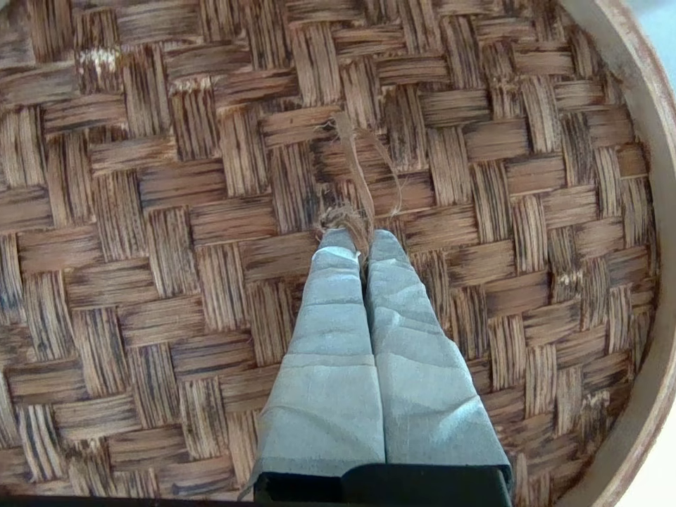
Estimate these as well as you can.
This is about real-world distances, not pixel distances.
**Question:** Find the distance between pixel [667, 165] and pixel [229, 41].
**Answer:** 15.8 cm

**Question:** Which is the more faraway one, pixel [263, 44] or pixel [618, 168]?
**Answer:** Pixel [618, 168]

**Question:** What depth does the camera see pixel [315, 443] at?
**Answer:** 7.5 cm

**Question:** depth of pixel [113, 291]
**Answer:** 14.0 cm

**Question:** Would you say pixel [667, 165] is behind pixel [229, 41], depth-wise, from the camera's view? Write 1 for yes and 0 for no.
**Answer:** 1

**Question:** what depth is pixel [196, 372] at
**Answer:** 14.7 cm

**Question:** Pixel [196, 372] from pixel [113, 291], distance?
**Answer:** 3.7 cm

